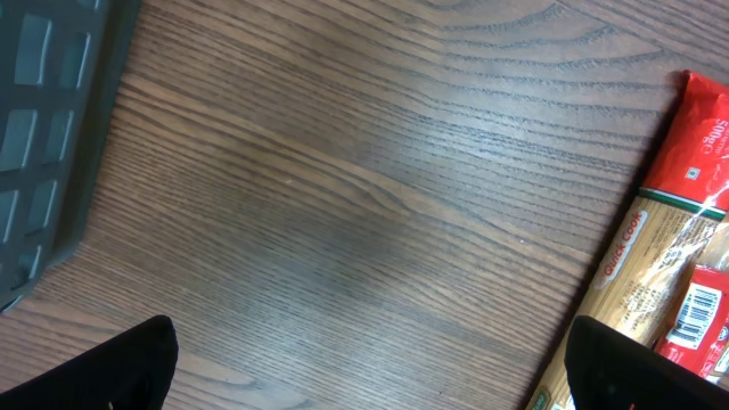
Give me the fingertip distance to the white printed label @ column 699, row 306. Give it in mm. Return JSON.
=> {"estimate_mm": 193}
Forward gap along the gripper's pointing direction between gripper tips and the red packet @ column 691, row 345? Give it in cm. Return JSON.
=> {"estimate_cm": 6.7}
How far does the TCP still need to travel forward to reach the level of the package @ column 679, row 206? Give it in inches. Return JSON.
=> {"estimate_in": 4.1}
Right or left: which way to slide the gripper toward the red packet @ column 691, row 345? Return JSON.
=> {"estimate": "right"}
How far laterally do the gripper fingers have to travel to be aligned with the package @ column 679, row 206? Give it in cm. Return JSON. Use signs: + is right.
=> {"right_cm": 16.8}
